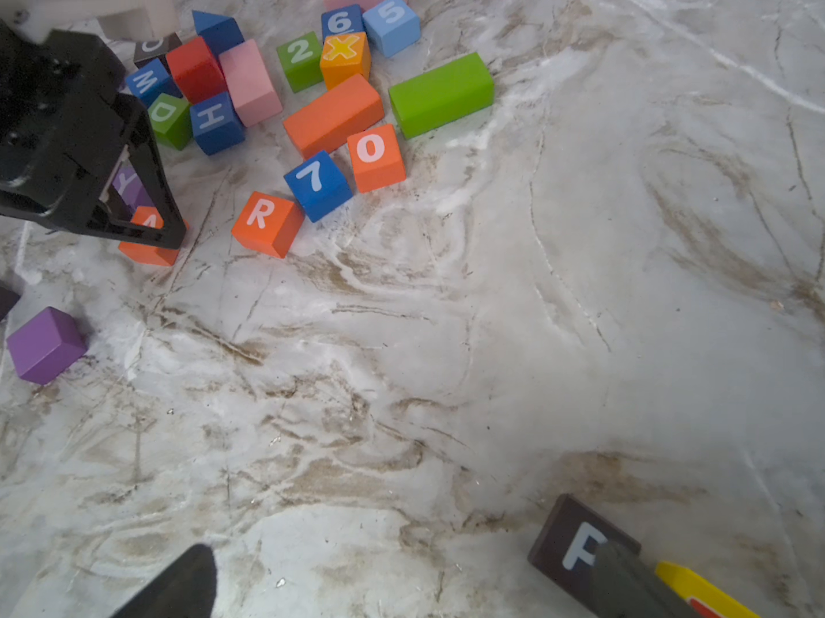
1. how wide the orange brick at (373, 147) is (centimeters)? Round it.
about 3 cm
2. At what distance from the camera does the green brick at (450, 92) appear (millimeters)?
about 233 mm
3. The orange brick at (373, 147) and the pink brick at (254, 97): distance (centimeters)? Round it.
about 10 cm
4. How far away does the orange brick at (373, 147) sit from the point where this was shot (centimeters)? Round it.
about 23 cm
